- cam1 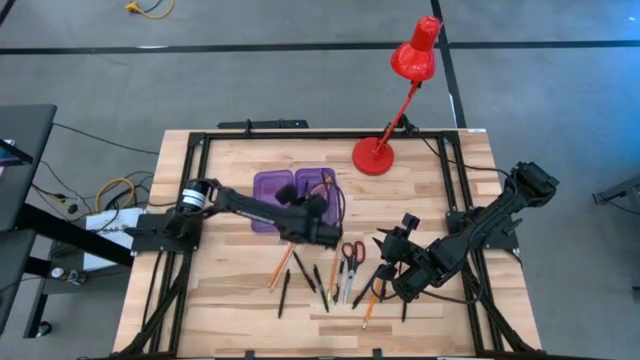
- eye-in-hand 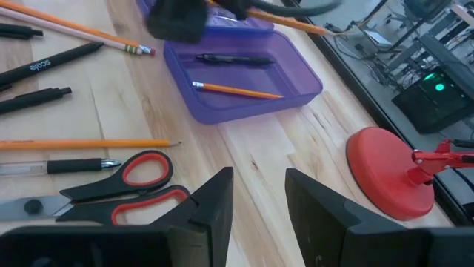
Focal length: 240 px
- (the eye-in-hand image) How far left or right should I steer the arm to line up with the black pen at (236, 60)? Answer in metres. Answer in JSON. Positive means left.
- {"left_m": 0.015}
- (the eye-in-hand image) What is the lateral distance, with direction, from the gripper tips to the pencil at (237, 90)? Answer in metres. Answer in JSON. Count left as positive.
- {"left_m": 0.013}
